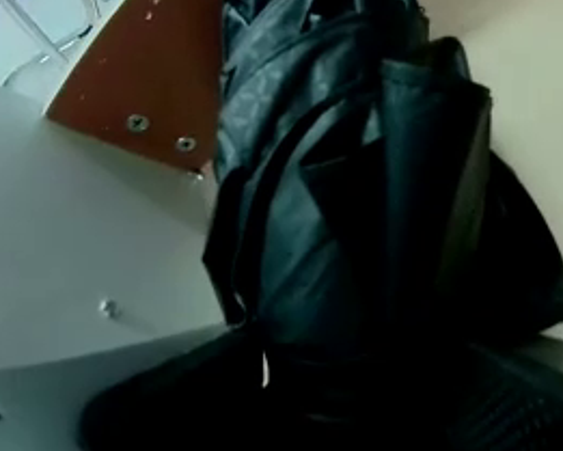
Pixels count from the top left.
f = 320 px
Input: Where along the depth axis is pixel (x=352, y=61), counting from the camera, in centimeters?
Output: 6.8 centimeters from the camera.
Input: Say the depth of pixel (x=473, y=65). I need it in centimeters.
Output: Approximately 10.9 centimeters.
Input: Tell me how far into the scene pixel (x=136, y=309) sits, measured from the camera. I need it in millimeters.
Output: Approximately 139 millimeters.
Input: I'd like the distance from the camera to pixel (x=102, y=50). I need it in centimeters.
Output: The depth is 11.9 centimeters.
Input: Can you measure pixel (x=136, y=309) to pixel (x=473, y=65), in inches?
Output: About 6.9 inches.
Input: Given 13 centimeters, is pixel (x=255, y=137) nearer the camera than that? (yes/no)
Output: yes
